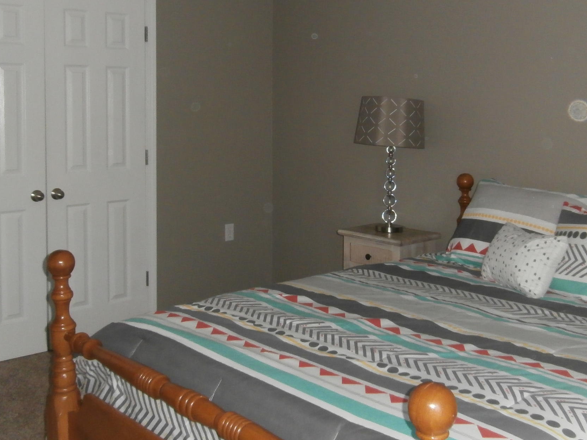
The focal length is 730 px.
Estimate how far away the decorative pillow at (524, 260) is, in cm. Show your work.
Edge pixels: (489, 244), (555, 271)
True span ≈ 28.5 cm
Span in the image = √((555 - 489)² + (271 - 244)²) = 71 px
Distance from the camera = focal length × true span / span in the image = 730 × 28.5 / 71 = 293.0 cm
